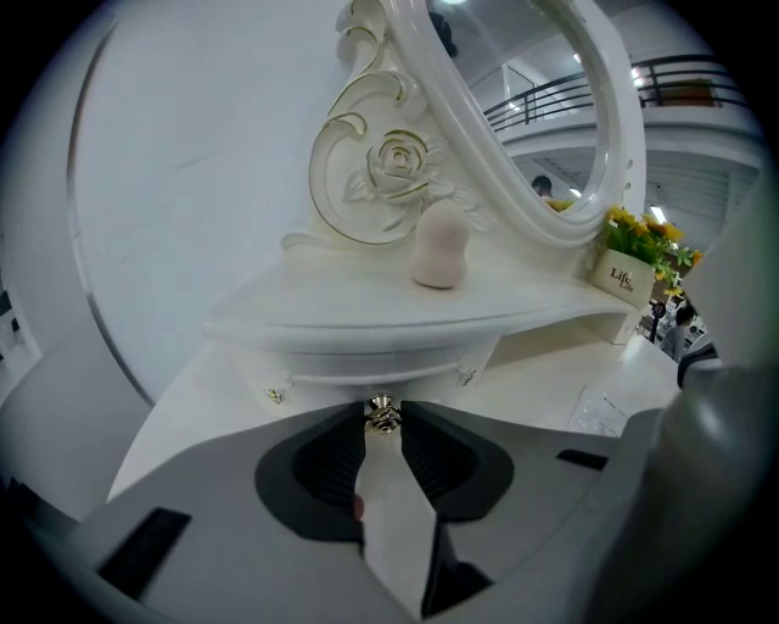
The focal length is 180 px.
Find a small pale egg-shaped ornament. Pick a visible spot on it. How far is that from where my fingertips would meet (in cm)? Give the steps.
Where the fingertips would meet: at (399, 395), depth: about 11.0 cm
Small pale egg-shaped ornament: at (436, 263), depth: about 11.3 cm
Ahead = object depth - fingertip depth = 11.3 - 11.0 = 0.3 cm
Right of the fingertips: about 2.3 cm
Down from the fingertips: about -8.3 cm
Straight-line distance = sqrt(ahead^2 + right^2 + down^2) = sqrt(0.3^2 + 2.3^2 + (-8.3)^2) = 8.6 cm
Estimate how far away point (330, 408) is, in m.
0.09
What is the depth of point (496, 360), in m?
0.19
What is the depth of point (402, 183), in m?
0.15
